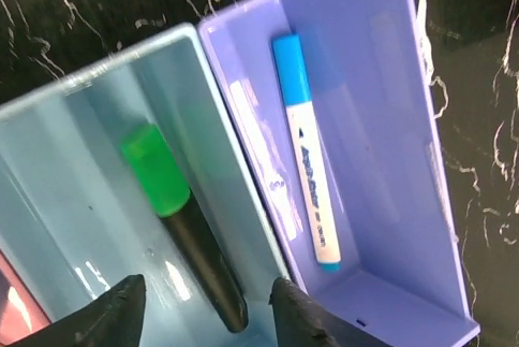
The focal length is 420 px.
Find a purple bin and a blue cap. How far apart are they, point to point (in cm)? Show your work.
Purple bin: pixel (425, 129), depth ≈ 15.6 cm
Blue cap: pixel (293, 70), depth ≈ 19.0 cm
Gap across the image ≈ 5.5 cm
Depth gap = 19.0 - 15.6 = 3.4 cm
Straight-line distance = √(gap across the image² + depth gap²) = √(5.5² + 3.4²) = 6.5 cm
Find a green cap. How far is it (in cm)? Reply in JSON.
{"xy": [157, 170], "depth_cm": 17.5}
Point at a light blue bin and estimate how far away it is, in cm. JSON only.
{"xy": [60, 183], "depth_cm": 17.7}
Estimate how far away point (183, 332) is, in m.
0.22
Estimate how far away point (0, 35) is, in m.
0.16
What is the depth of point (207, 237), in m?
0.19
